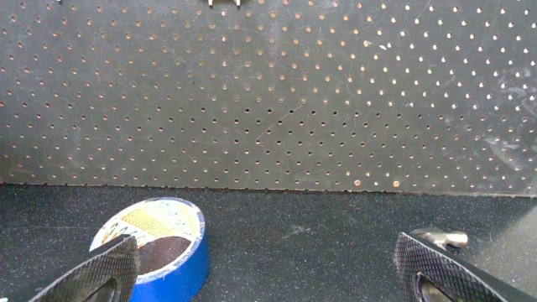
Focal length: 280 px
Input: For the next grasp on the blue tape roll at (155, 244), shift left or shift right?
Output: left
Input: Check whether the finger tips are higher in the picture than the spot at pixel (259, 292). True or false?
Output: true
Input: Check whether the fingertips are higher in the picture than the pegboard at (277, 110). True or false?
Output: false
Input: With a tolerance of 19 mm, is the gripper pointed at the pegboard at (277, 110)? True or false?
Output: false
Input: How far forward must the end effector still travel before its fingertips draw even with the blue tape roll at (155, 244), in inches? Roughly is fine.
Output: 5 in
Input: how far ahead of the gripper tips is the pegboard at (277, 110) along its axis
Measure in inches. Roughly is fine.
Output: 9 in
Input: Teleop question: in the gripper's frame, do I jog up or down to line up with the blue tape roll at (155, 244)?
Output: down
